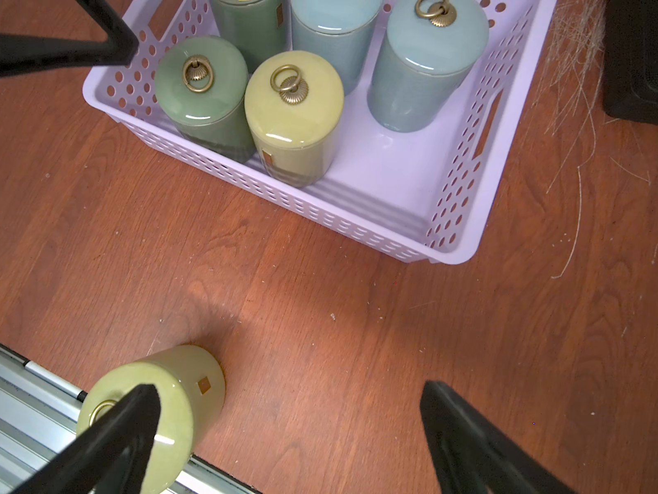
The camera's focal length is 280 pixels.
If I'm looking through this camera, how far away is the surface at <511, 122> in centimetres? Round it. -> 23 cm
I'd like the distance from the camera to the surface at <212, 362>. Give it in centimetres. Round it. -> 24 cm
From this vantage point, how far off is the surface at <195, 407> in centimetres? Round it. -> 18 cm
